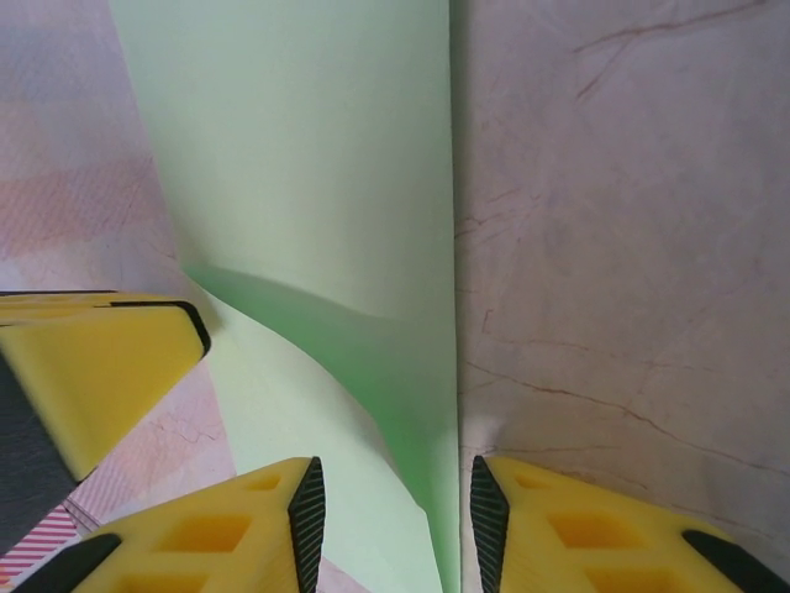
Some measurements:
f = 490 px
The paper at 298,116 is on the left or the right of the end effector? -> left
How far should I advance the hand so its fingertips are level with the paper at 298,116? (Unit: inches) Number only. -> 1.2
